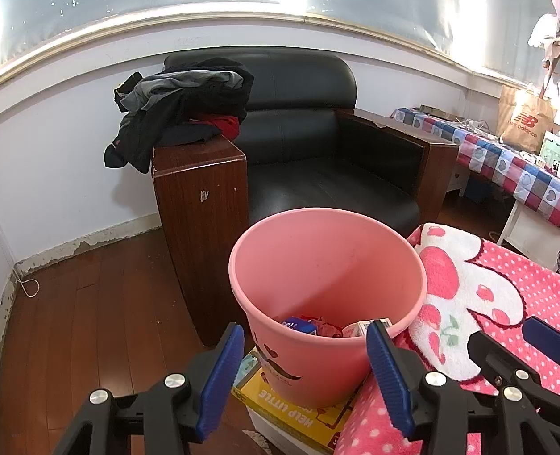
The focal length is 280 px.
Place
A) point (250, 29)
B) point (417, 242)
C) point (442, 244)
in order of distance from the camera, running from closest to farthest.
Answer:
point (442, 244) → point (417, 242) → point (250, 29)

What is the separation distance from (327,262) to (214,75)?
530mm

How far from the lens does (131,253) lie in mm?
1143

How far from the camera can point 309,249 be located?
0.41 meters

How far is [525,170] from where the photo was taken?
886 mm

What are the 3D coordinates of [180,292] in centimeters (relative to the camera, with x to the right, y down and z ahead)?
(-37.1, 23.0, 94.6)

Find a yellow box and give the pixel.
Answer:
(296, 410)

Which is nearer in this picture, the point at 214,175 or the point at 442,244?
the point at 442,244

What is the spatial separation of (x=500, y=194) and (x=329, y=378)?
1.94 metres

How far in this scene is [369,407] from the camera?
0.20 metres

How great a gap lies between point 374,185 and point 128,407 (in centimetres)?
93.3

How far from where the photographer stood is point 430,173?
2.503 ft

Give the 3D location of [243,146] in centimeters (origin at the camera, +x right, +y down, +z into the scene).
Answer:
(-13.4, -29.2, 95.5)

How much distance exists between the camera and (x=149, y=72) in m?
0.91

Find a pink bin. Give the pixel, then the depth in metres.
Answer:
[327,307], 0.462 metres

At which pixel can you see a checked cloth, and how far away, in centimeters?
(510, 164), 96.1 centimeters

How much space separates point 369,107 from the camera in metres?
1.47

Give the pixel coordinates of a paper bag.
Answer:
(525, 117)

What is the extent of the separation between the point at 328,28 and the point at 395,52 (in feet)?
1.58

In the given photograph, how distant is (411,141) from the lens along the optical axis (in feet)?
2.51

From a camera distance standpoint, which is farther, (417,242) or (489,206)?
(489,206)

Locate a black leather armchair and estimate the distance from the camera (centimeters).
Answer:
[322, 156], 109.9 centimeters
